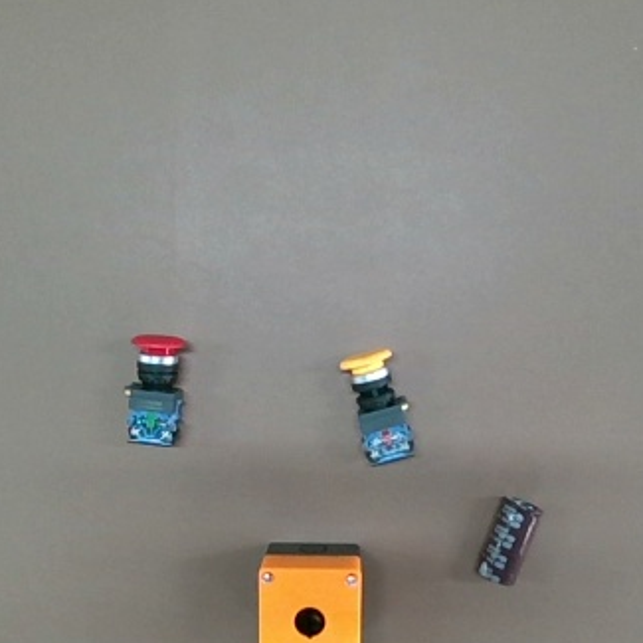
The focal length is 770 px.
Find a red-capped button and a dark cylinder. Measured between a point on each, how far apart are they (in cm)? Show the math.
Red-capped button: at (157, 388), depth ≈ 55.8 cm
Dark cylinder: at (507, 539), depth ≈ 56.3 cm
Difference in the image plane ≈ 27.9 cm
Depth difference = 56.3 - 55.8 = 0.5 cm
Distance = sqrt(difference in the image plane^2 + depth difference^2) = sqrt(27.9^2 + 0.5^2) = 27.9 cm
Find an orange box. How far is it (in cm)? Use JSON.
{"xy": [307, 612], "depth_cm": 55.8}
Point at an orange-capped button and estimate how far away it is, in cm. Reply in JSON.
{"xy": [376, 408], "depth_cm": 55.5}
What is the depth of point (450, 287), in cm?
56.4
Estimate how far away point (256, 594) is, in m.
0.60
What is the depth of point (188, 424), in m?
0.58
